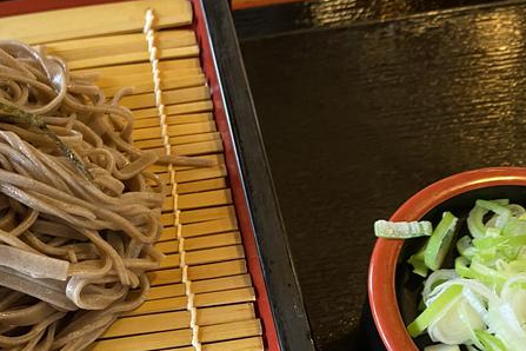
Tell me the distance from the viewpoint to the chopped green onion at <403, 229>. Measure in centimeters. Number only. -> 31.8
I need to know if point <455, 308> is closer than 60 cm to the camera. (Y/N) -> Y
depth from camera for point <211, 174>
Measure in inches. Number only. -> 14.6
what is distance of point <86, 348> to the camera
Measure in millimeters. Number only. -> 332
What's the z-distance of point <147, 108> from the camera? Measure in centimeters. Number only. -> 39.1
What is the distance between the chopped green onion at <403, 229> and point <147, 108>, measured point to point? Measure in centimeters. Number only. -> 12.5
